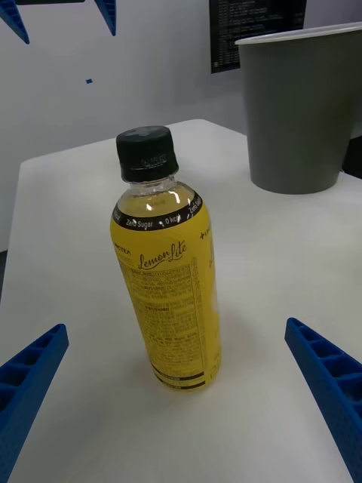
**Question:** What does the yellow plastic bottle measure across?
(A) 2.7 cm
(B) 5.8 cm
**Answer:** B

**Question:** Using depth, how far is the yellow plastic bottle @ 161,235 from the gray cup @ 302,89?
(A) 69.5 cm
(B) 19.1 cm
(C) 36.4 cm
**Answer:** C

